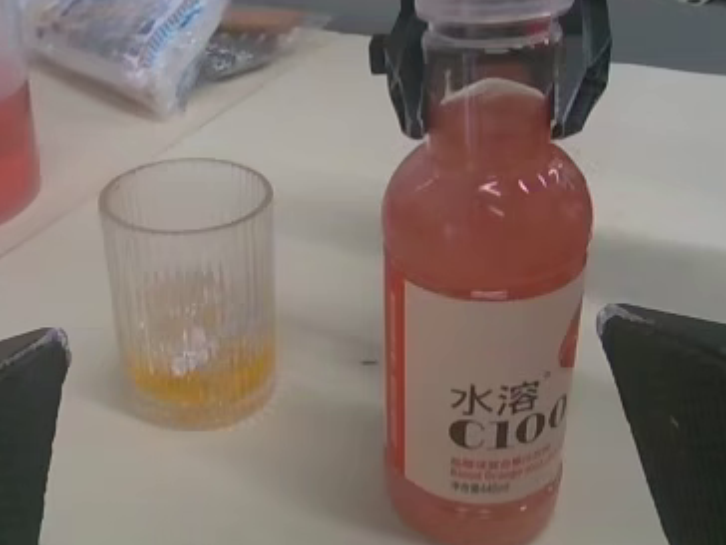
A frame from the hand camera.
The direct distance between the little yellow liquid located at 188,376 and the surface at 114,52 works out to 40.3 centimetres.
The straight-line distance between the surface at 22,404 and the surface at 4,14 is 43.1 centimetres.
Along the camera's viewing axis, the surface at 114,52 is 61.7 centimetres out.
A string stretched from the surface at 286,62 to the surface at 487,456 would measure 55.6 centimetres.
